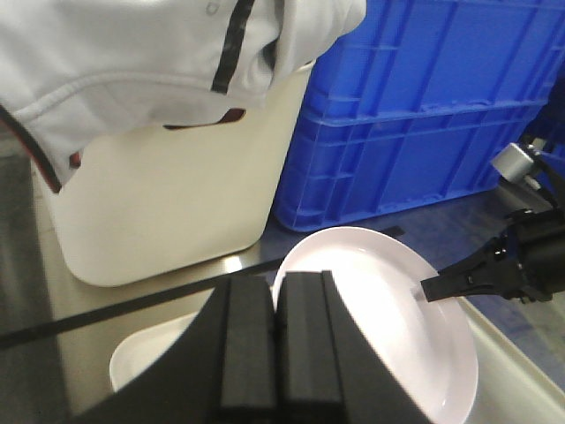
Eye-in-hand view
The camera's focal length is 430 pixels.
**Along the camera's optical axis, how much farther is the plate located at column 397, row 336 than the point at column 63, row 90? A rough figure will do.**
7in more distance.

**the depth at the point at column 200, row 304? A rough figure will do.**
Looks like 18in.

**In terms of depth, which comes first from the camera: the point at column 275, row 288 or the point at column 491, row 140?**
The point at column 275, row 288 is nearer the lens.

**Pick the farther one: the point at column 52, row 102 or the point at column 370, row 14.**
That would be the point at column 370, row 14.

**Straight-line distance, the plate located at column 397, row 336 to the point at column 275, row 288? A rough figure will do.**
Around 5in.

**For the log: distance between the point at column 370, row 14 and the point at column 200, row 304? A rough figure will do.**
Roughly 13in.

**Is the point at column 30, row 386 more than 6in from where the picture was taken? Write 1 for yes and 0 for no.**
1

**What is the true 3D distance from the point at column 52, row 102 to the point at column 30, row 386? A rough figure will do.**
The distance is about 10in.

